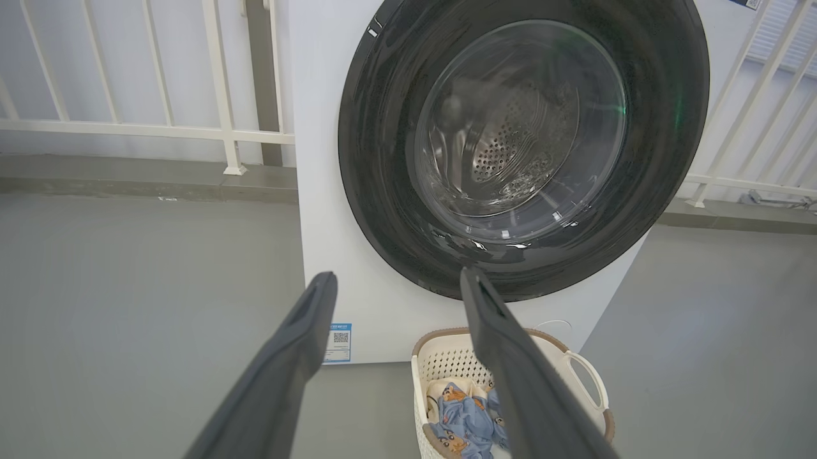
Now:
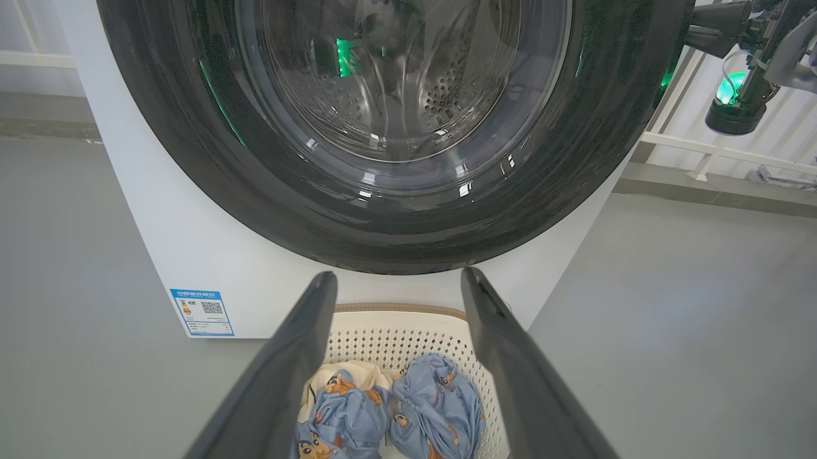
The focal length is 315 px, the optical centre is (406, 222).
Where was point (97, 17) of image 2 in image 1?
[322, 133]
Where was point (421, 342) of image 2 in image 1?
hidden
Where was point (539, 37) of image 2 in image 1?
[598, 132]
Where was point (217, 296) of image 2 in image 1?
[348, 327]
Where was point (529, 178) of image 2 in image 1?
[596, 225]
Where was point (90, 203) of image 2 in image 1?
[181, 255]
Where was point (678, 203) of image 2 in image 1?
[683, 229]
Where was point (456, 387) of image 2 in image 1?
hidden
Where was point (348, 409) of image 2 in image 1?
[468, 411]
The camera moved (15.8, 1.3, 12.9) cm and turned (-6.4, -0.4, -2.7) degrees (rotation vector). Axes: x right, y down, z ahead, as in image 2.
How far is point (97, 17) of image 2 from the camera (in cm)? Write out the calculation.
In image 1: (322, 133)
Lens distortion: too large to triangulate
Estimated depth ~ 23.9 cm
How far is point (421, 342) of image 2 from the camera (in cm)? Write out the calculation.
In image 1: hidden, so can't triangulate
Estimated depth ~ 48.7 cm
